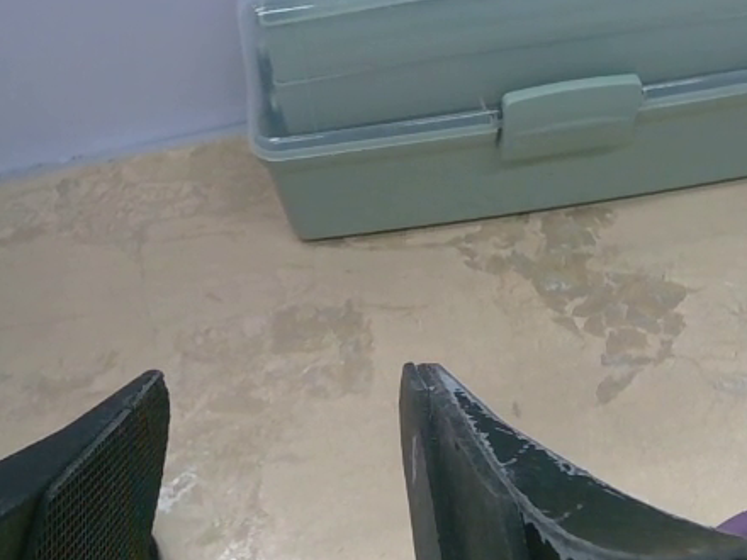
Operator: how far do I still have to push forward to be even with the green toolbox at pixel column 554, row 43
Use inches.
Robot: approximately 13.0 inches
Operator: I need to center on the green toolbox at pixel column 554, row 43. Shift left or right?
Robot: right
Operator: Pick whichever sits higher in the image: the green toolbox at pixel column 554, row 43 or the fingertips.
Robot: the green toolbox at pixel column 554, row 43
